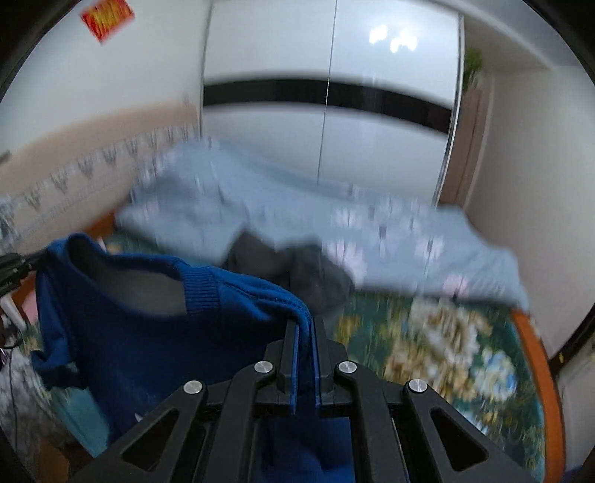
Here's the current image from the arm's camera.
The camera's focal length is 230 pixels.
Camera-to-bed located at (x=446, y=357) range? 20.8 in.
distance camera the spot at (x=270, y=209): Maybe 40.6 in.
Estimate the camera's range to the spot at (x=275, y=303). 4.5 in, roughly.
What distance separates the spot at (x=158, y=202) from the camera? Its depth is about 38.2 in.
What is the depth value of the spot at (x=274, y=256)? I'd say 25.2 in.
